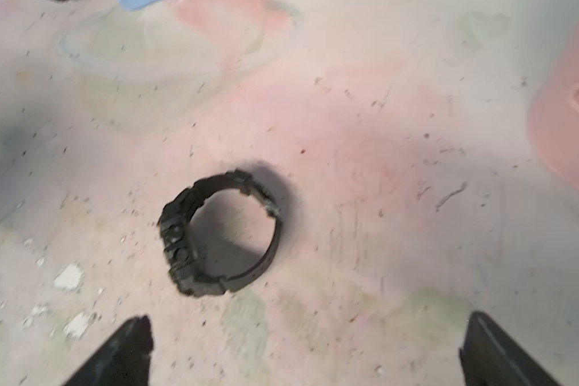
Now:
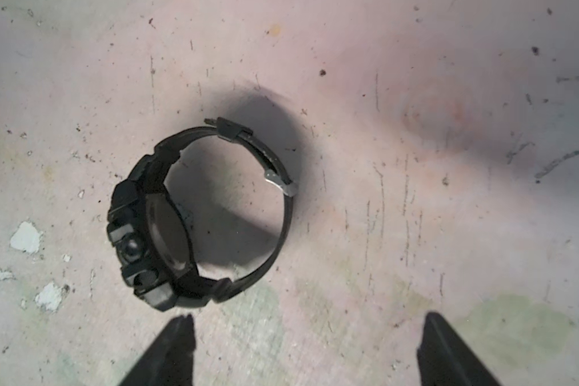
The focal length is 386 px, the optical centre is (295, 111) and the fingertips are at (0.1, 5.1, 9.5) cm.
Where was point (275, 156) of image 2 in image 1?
[270, 193]
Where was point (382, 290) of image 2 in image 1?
[341, 293]
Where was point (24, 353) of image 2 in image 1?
[41, 382]
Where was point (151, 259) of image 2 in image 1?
[186, 243]
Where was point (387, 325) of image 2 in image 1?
[345, 320]
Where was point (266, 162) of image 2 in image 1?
[264, 196]
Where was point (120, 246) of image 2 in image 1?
[168, 232]
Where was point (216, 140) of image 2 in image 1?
[231, 193]
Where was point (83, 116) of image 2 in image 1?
[136, 185]
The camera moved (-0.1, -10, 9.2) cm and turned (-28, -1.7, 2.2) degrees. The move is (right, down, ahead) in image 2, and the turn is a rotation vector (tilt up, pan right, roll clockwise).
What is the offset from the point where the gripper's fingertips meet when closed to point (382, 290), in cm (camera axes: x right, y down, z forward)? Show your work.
Match in image 1: (341, 293)
Lens distortion: small
Corrected for the turn = (341, 293) rotated by (28, 1.7, -2.2) degrees = (351, 91)
Parallax in y = 91 − 290 = -199 px
Pixels from centre = 91 − 111 = -20 px
Depth = (focal length × move down − pixels from centre × move ahead) / parallax = (386 × (-10) − (-20) × 9.2) / (-199) = (-3860 − (-184)) / (-199) = -3676 / (-199) = 18.5 cm
Right of the camera ≈ 4.1 cm
Down from the camera ≈ 8.0 cm
From the fingertips = (right, down, depth) − fingertips = (4.1, 8.0, 18.5) − (0.1, 5.1, 9.5) = (4.0, 2.9, 9.0) cm
Between the fingers? no
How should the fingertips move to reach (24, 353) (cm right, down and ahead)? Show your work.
Match in image 1: (41, 382)
Lens distortion: small
Corrected for the turn = (41, 382) rotated by (28, 1.7, -2.2) degrees = (105, 164)
Parallax in y = 164 − 353 = -189 px
Pixels from centre = 164 − 111 = 53 px
Depth = (focal length × move down − pixels from centre × move ahead) / parallax = (386 × (-10) − 53 × 9.2) / (-189) = (-3860 − 487.6) / (-189) = -4347.6 / (-189) = 23.0 cm
Right of the camera ≈ -16.2 cm
Down from the camera ≈ 13.5 cm
From the fingertips = (right, down, depth) − fingertips = (-16.2, 13.5, 23.0) − (0.1, 5.1, 9.5) = (-16.3, 8.4, 13.5) cm
Between the fingers? no
